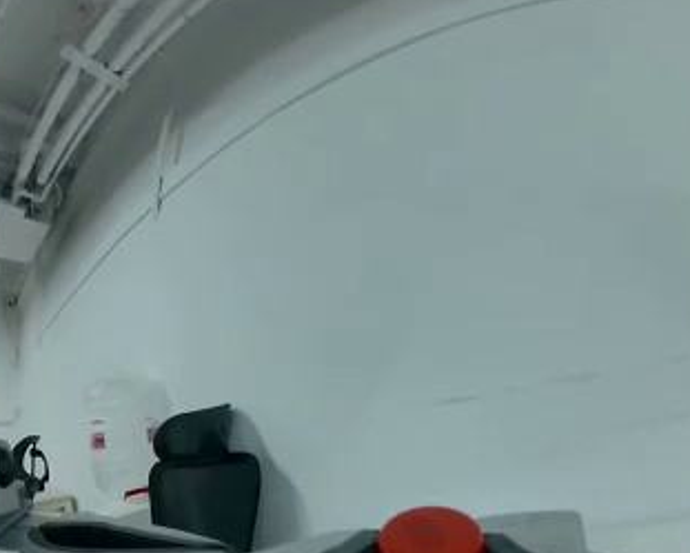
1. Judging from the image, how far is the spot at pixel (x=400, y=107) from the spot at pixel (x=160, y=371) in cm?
128.0 cm.
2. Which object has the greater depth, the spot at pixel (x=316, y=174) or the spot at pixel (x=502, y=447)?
The spot at pixel (x=316, y=174).
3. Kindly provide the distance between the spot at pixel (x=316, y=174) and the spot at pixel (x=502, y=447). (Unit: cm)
91.3 cm.
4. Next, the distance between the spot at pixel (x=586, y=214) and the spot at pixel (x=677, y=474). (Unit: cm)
57.4 cm.
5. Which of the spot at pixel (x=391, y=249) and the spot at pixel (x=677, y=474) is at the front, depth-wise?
The spot at pixel (x=677, y=474).
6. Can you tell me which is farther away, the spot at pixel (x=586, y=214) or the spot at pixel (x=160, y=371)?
The spot at pixel (x=160, y=371).
